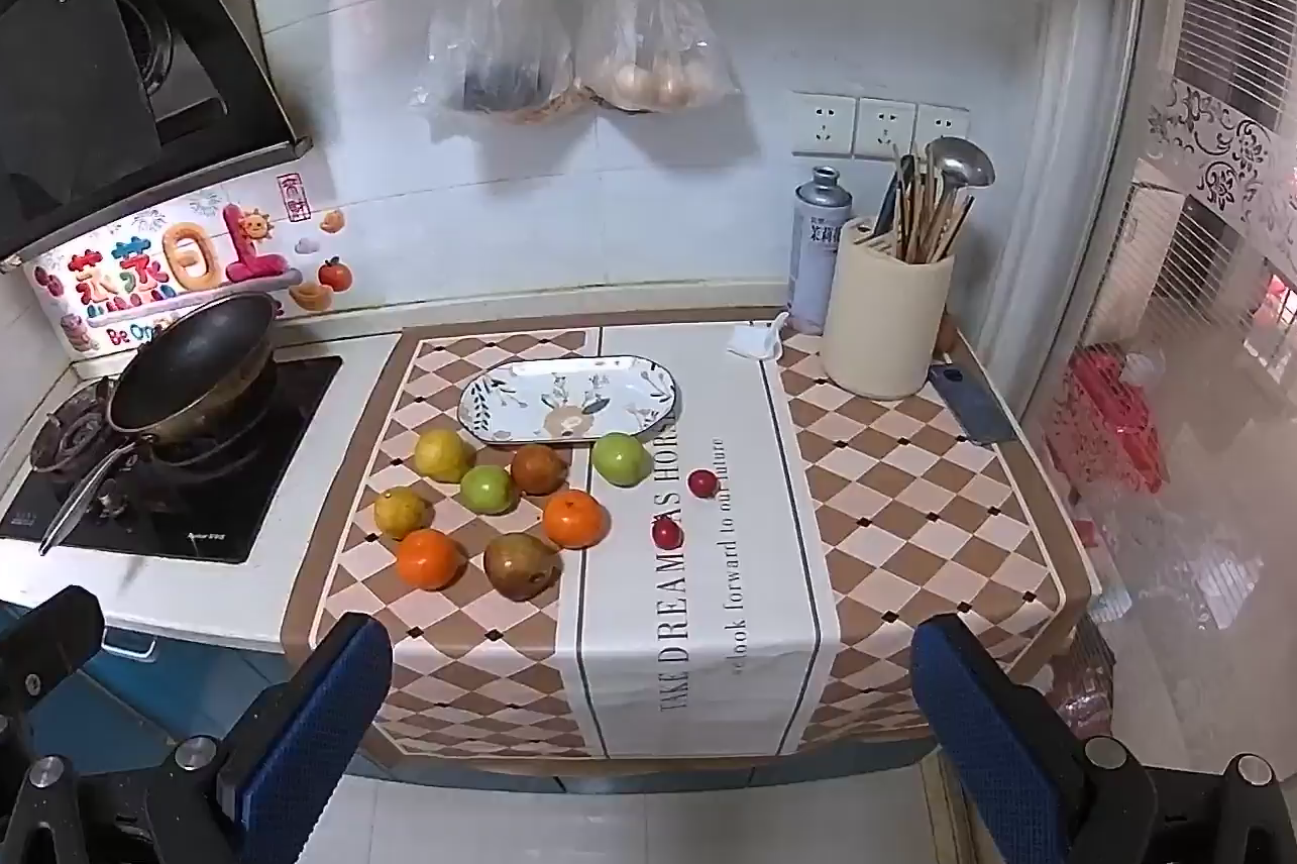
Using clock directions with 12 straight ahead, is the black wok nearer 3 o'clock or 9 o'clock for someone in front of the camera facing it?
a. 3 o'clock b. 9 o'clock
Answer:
a.
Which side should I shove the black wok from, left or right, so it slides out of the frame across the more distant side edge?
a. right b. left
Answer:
b.
